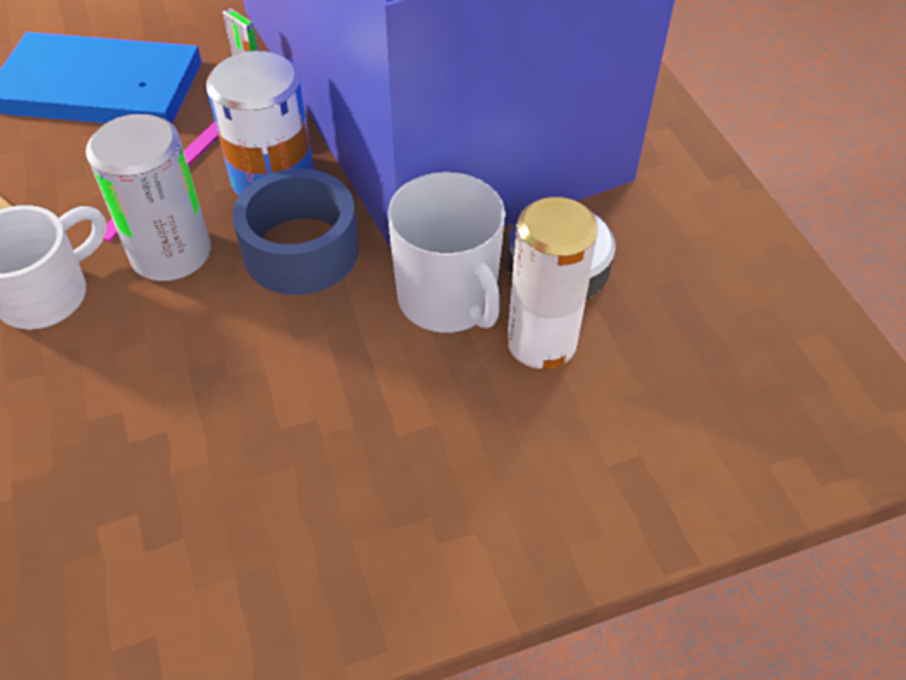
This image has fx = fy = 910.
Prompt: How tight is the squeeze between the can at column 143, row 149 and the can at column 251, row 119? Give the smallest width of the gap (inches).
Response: Approximately 2 in.

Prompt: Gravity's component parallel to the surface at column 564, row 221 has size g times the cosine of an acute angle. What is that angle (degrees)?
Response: Approximately 90 deg.

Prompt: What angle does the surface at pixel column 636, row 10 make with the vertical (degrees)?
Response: Approximately 0 deg.

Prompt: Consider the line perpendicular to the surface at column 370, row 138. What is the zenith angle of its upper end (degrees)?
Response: Approximately 90 deg.

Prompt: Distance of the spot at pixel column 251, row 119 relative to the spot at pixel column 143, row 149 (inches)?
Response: Approximately 4 in.

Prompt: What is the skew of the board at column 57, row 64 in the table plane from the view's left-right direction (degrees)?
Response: Approximately 7 deg.

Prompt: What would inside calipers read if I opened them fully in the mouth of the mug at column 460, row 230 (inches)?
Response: Approximately 3 in.

